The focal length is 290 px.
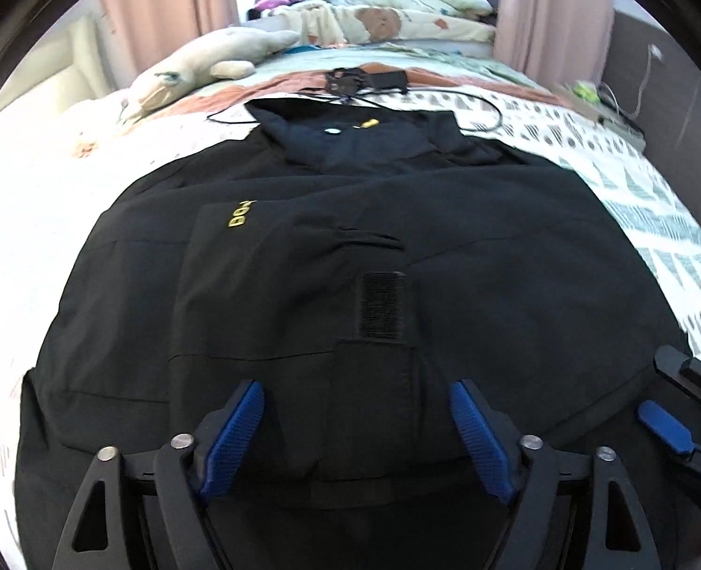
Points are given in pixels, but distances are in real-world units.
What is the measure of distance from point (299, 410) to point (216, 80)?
0.973m

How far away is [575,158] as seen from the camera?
29.4 centimetres

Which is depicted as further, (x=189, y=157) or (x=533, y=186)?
(x=189, y=157)

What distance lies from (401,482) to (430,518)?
21 mm

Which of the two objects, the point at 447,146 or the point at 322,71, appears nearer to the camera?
the point at 447,146

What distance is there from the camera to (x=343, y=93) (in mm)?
388

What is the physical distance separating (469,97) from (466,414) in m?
0.486

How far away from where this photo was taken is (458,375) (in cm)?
12.1

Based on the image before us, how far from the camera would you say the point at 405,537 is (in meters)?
0.080

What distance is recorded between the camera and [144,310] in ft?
0.493

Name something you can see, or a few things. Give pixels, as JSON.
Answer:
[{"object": "patterned bed", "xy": [635, 175]}, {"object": "black jacket", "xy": [353, 269]}]

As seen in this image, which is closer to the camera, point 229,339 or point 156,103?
point 229,339

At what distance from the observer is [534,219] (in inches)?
7.49

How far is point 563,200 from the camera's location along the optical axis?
20.9 cm

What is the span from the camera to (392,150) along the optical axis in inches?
9.56

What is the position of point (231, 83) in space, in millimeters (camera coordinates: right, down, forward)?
(-327, -563, 605)

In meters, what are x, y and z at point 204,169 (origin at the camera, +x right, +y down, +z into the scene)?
(-0.145, -0.117, 0.246)

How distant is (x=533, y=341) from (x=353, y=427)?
0.104 metres
